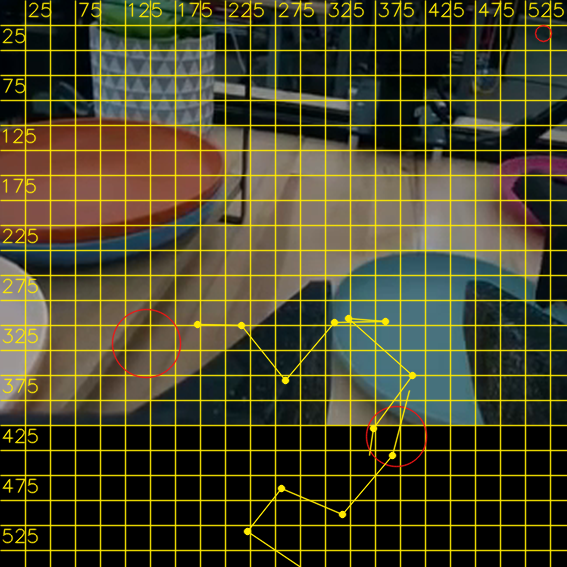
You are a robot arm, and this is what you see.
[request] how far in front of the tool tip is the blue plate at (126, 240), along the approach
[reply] 23.2 centimetres
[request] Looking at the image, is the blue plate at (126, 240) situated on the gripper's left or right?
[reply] left
